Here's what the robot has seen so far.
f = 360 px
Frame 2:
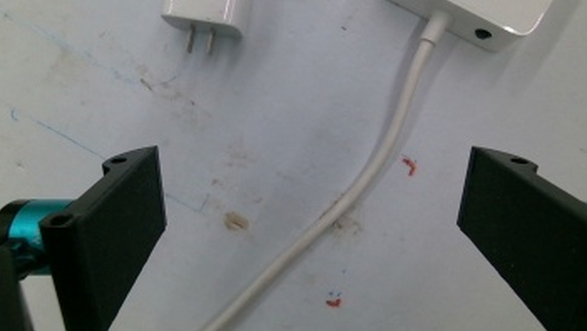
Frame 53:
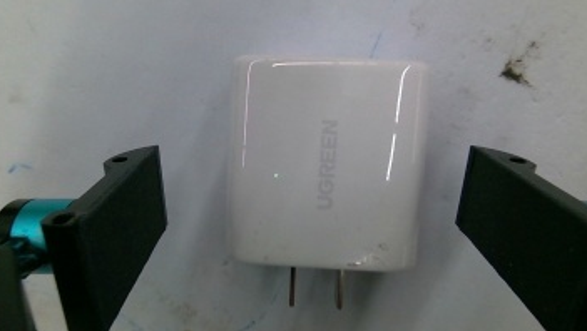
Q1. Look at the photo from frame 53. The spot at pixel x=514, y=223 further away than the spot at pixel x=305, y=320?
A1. no

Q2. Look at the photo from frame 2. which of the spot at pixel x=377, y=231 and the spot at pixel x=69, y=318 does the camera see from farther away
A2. the spot at pixel x=377, y=231

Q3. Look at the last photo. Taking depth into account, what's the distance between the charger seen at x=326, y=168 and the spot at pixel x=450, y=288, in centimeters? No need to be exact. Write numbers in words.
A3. six centimetres

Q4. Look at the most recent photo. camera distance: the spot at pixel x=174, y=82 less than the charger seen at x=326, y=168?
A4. no

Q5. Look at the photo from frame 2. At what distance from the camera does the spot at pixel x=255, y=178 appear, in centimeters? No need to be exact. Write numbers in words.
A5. twenty-three centimetres

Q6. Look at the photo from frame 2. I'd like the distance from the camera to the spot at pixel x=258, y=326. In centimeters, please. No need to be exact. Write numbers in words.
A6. twenty-three centimetres

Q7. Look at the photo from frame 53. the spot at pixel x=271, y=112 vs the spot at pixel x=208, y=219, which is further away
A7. the spot at pixel x=208, y=219

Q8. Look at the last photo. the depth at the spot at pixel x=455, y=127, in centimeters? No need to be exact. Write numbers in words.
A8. eleven centimetres

